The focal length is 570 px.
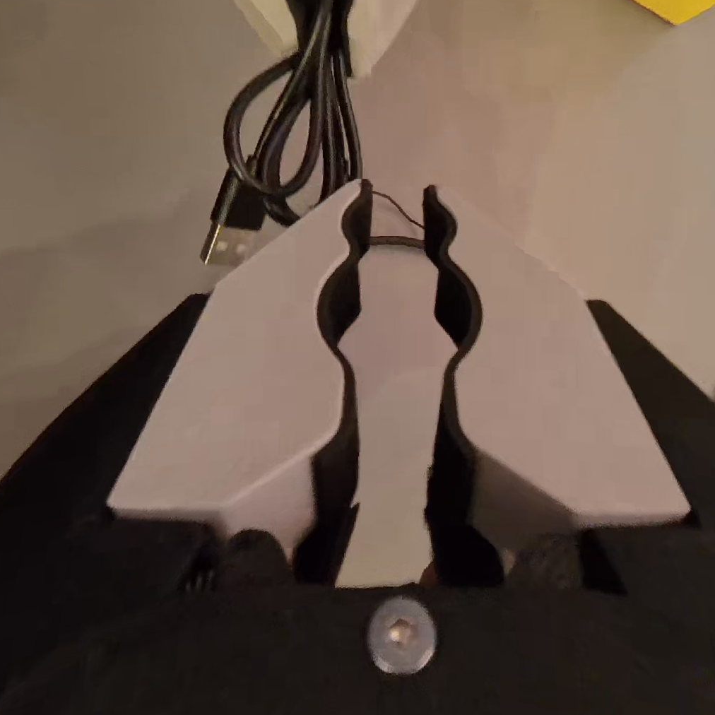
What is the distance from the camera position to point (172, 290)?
0.798 ft

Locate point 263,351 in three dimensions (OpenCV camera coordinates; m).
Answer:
(-0.013, -0.002, 0.086)

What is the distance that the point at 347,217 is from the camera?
0.114 metres

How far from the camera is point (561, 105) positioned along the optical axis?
292mm

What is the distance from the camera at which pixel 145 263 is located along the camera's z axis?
240mm

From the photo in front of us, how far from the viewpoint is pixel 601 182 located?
0.297 metres

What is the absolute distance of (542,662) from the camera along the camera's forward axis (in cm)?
5.3

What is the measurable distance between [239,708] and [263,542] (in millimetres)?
16

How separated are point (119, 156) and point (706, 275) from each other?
316 millimetres

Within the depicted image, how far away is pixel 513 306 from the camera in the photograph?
0.092 meters

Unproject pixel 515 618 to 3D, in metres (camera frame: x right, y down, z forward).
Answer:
(0.014, 0.022, 0.056)

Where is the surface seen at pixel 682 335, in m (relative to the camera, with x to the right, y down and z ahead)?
(0.181, -0.016, 0.307)

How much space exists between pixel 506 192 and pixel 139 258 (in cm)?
17.9

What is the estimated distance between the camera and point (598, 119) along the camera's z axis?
298 mm

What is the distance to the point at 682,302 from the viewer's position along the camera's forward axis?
308 mm
